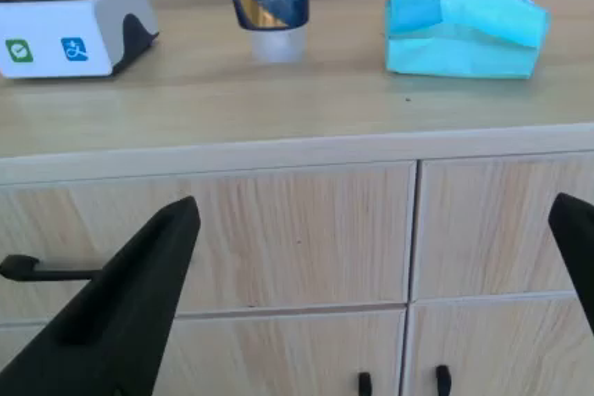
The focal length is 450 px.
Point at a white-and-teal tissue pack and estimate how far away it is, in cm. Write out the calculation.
Pixel: (467, 27)
Edges: (387, 29), (547, 29)
Span in the image = 547 − 387 = 160 px
Real span ≈ 9.5 cm
Depth = focal length × real span ÷ span in the image = 450 × 9.5 ÷ 160 = 26.7 cm
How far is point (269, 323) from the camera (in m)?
0.345
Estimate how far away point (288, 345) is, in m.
0.366
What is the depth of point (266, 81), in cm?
30.5
